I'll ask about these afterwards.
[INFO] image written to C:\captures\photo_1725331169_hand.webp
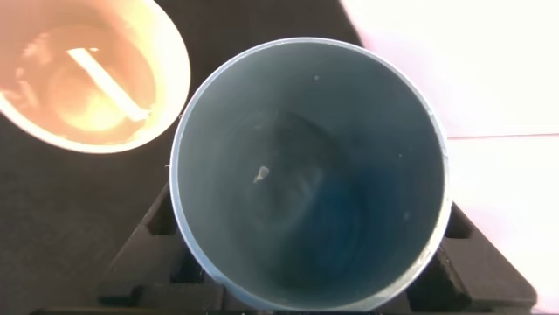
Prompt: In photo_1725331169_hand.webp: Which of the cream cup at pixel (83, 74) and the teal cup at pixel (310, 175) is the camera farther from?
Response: The farther one is the cream cup.

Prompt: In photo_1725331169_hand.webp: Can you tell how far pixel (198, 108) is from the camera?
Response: Pixel (198, 108) sits about 3.2in away.

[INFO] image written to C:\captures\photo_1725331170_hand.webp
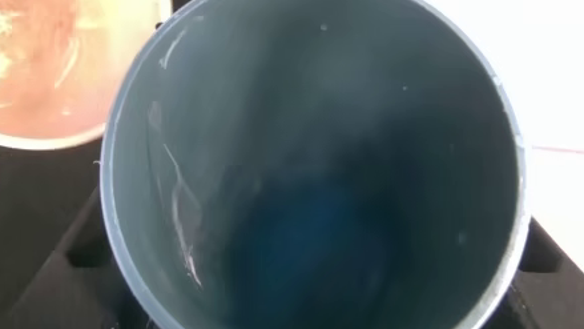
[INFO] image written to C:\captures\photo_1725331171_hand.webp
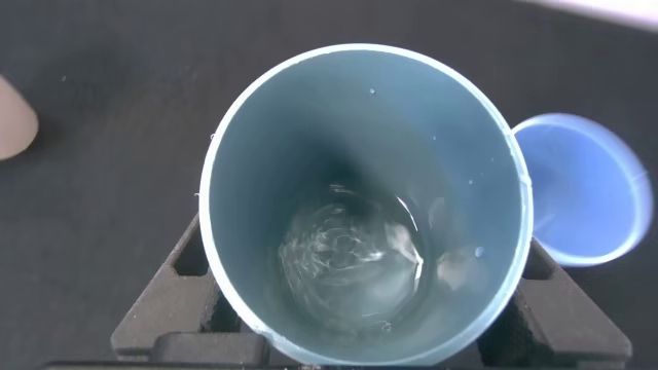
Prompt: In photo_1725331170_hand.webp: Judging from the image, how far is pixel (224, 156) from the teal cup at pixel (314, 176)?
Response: approx 1.1in

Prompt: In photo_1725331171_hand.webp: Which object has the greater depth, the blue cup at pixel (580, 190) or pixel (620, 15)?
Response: Pixel (620, 15) is further.

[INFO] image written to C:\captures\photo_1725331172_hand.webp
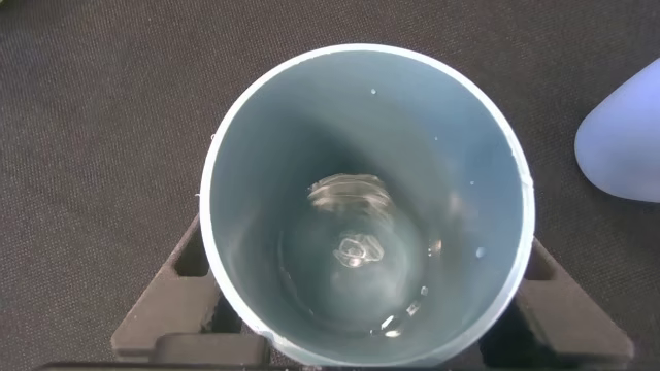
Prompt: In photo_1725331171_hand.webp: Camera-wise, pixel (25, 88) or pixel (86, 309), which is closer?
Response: I'd say pixel (86, 309).

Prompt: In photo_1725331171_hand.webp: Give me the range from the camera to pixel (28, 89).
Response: Roughly 11.3in.

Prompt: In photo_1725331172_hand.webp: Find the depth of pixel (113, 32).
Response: It's about 7.6in away.

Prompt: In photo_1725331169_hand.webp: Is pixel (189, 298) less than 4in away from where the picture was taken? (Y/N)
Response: Y

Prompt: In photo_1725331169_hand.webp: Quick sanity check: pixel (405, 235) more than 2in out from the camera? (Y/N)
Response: Y

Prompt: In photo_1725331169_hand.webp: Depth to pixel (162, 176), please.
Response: Estimated at 9.1in.

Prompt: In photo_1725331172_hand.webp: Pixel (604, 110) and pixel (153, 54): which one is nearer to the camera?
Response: Pixel (604, 110).

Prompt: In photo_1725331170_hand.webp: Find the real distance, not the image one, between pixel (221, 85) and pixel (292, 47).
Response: Just about 0.7in.

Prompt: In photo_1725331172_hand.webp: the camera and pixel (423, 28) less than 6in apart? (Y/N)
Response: N

